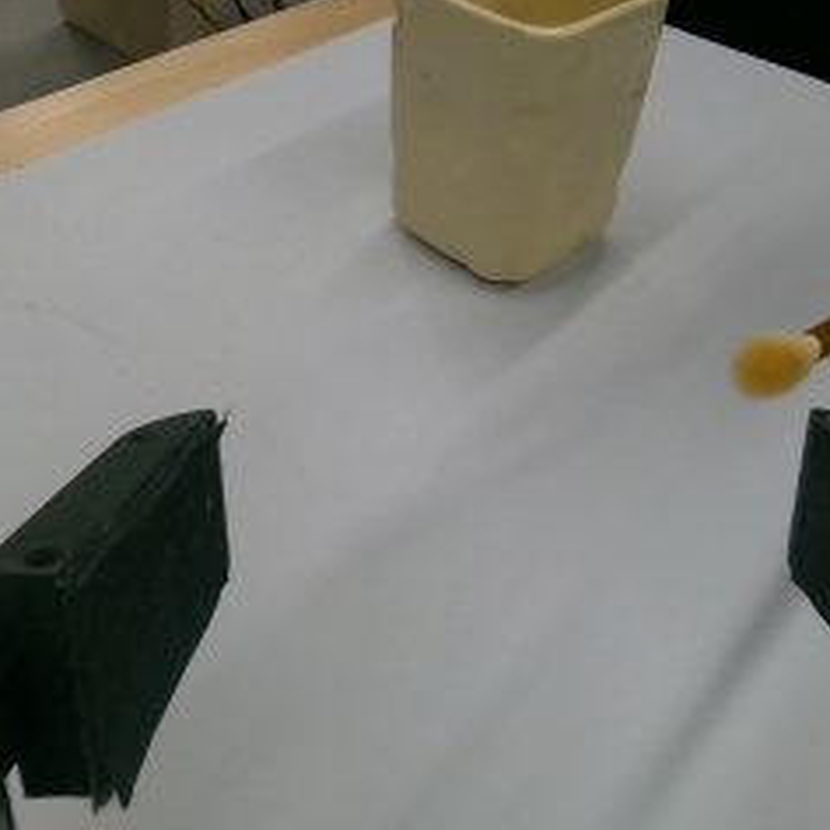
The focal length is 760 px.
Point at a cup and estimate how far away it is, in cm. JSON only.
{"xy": [520, 78], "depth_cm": 24.7}
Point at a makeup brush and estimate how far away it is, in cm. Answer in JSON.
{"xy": [772, 365], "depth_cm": 13.1}
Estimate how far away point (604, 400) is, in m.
0.281
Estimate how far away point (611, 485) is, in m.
0.255
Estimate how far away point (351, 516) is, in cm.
24.2
